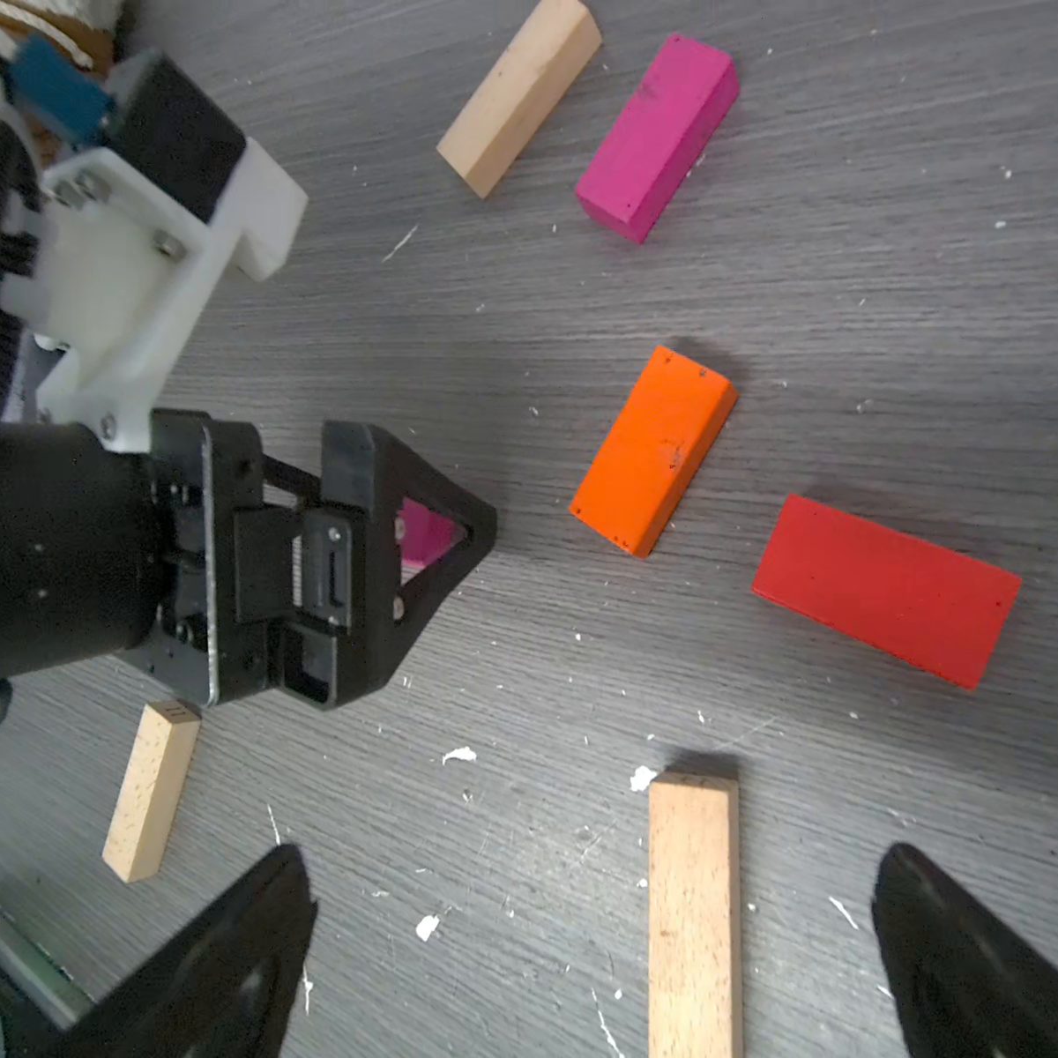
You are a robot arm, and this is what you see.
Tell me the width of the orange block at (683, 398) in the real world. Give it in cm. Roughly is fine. The orange block at (683, 398): about 3 cm.
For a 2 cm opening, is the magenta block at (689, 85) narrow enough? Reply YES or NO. NO
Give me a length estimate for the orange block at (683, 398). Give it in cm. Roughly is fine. It comes to about 6 cm.
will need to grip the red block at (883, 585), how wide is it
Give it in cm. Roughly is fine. It measures about 3 cm.
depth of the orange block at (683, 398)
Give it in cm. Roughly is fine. The camera is 19 cm from the orange block at (683, 398).
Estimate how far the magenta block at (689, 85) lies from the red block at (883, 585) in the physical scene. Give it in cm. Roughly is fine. About 17 cm, straight-line.
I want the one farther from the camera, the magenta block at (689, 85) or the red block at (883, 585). The more distant is the magenta block.
